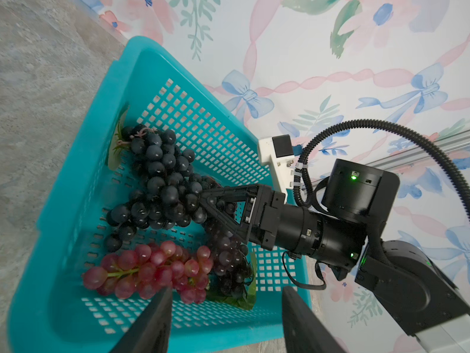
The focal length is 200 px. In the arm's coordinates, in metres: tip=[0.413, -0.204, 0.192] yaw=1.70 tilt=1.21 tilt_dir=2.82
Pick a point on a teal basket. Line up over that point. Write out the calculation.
Teal basket: at (205, 331)
Where the gripper would land: (113, 299)
Error right in the picture ≈ 0.057 m
Error up in the picture ≈ -0.021 m
Picture right, in the arm's axes = (cos(yaw), sin(yaw)) = (cos(1.70), sin(1.70)) = (-0.129, 0.992)
Picture up, in the arm's axes = (-sin(yaw), cos(yaw)) = (-0.992, -0.129)
Move = error right * picture right + error up * picture up = 0.057 * (-0.129, 0.992) + (-0.021) * (-0.992, -0.129) = (0.013, 0.059) m
Target = tip + move = (0.413, -0.204) + (0.013, 0.059) = (0.426, -0.145) m
Length of the move = sqrt(0.013^2 + 0.059^2) = 0.060 m
Lined up to begin with (within 0.02 m)? 0.060 >= 0.02, so no
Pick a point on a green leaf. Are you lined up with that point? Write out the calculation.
Green leaf: at (337, 41)
Where the gripper would land: (113, 299)
Error right in the picture ≈ 0.194 m
Error up in the picture ≈ 0.380 m
Picture right, in the arm's axes = (cos(yaw), sin(yaw)) = (cos(1.70), sin(1.70)) = (-0.129, 0.992)
Picture up, in the arm's axes = (-sin(yaw), cos(yaw)) = (-0.992, -0.129)
Move = error right * picture right + error up * picture up = 0.194 * (-0.129, 0.992) + 0.380 * (-0.992, -0.129) = (-0.402, 0.143) m
Target = tip + move = (0.413, -0.204) + (-0.402, 0.143) = (0.011, -0.061) m
Length of the move = sqrt((-0.402)^2 + 0.143^2) = 0.427 m
Lined up (within 0.02 m)? 0.427 >= 0.02, so no
